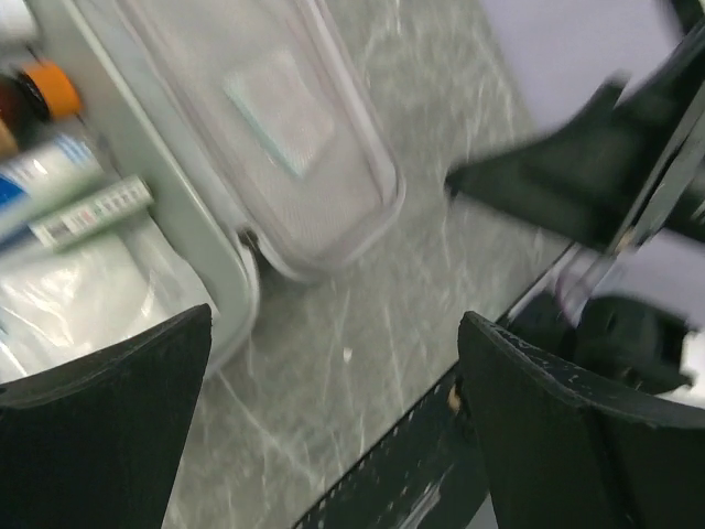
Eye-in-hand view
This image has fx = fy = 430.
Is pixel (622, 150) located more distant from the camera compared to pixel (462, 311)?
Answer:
no
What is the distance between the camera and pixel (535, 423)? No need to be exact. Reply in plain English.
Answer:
About 87 millimeters.
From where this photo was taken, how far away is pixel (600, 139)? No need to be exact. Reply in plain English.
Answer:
About 182 millimeters from the camera.
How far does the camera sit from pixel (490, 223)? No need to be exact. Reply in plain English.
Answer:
The depth is 485 millimeters.
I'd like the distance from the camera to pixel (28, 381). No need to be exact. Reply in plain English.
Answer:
Somewhere near 82 millimeters.
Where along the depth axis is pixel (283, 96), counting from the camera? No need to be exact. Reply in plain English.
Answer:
274 millimeters.
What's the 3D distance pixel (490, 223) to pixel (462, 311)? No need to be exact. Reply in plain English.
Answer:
approx 118 millimeters
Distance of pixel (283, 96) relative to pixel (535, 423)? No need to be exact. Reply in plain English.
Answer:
approx 248 millimeters
